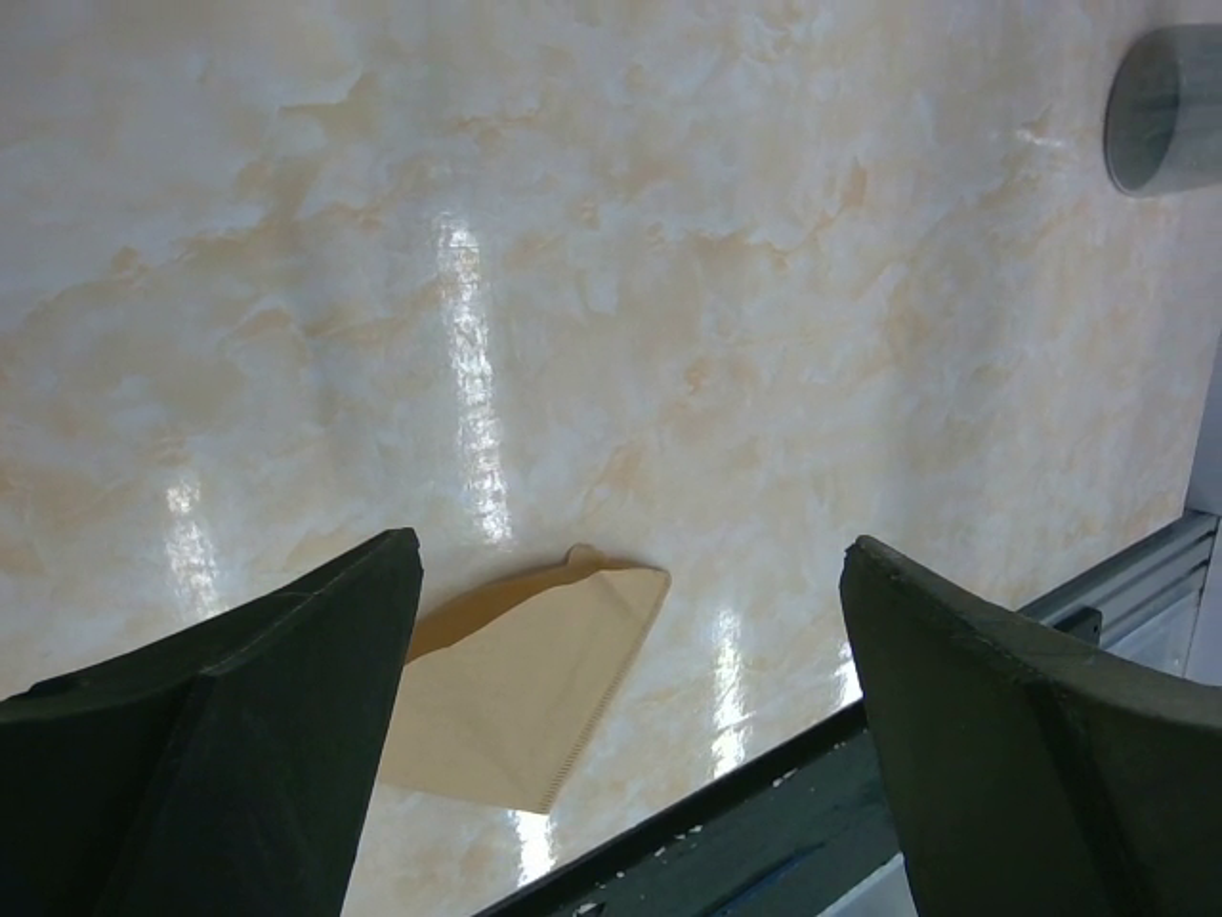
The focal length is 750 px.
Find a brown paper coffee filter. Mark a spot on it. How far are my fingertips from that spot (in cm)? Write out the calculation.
Where the fingertips would meet: pixel (625, 555), depth ≈ 14.9 cm
Brown paper coffee filter: pixel (520, 667), depth ≈ 27.4 cm
Ahead = object depth - fingertip depth = 27.4 - 14.9 = 12.5 cm
Right of the fingertips ≈ -3.8 cm
Down from the fingertips ≈ 5.7 cm
Total distance = √(ahead² + right² + down²) = √(12.5² + (-3.8)² + 5.7²) = 14.3 cm
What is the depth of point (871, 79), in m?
0.311
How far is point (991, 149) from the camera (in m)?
0.367
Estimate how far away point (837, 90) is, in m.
0.303
